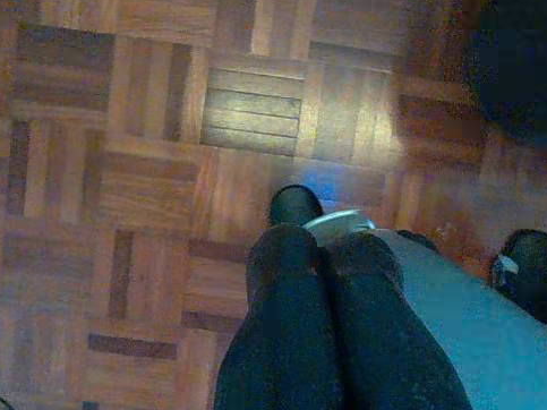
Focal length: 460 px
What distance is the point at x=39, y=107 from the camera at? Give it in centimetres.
about 60.6 centimetres
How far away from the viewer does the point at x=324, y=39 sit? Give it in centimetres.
about 59.9 centimetres
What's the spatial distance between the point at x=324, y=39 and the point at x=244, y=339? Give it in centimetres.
about 58.7 centimetres
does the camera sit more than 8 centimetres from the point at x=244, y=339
nope
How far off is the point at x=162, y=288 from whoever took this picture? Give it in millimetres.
about 618 millimetres
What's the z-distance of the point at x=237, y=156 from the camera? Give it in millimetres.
about 607 millimetres
